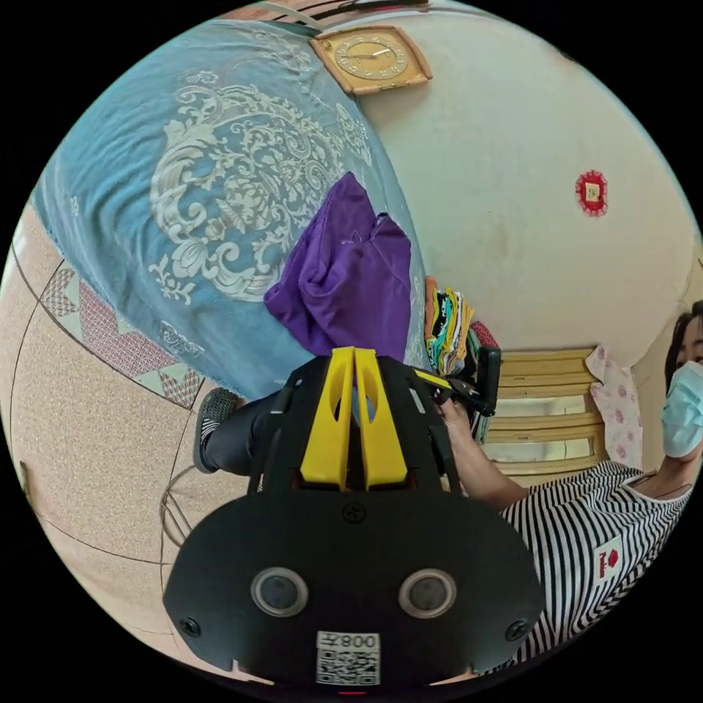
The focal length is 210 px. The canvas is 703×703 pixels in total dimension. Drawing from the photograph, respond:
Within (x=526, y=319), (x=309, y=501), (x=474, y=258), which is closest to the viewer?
(x=309, y=501)

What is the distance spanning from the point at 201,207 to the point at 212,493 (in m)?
0.755

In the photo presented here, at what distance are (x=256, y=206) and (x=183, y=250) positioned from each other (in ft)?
0.289

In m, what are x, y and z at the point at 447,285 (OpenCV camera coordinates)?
(0.541, -0.432, 1.106)

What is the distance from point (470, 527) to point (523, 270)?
1.310m

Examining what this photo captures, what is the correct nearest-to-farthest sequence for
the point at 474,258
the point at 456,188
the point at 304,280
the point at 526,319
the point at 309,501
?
the point at 309,501 < the point at 304,280 < the point at 456,188 < the point at 474,258 < the point at 526,319

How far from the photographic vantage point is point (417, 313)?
2.622 feet

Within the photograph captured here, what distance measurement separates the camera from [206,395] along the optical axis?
1.675 feet

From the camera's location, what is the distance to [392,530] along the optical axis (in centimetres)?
4.3

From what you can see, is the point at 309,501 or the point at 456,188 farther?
the point at 456,188

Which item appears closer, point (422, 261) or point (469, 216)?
point (469, 216)

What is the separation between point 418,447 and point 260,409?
0.266m

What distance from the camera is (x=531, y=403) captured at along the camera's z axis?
3.900 feet

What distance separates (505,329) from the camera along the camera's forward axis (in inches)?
50.44

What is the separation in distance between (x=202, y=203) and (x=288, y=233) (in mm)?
103

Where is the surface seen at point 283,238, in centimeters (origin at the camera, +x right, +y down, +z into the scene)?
(-7.6, -12.7, 18.9)

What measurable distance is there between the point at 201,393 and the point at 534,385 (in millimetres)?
1945

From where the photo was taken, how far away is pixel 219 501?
1.636ft

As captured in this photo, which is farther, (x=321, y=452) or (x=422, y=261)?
(x=422, y=261)

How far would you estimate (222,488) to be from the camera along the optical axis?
51.8 cm

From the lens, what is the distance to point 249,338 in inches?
7.32

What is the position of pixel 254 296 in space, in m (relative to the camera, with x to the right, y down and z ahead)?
(-0.088, -0.054, 0.162)

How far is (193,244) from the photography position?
0.110 metres
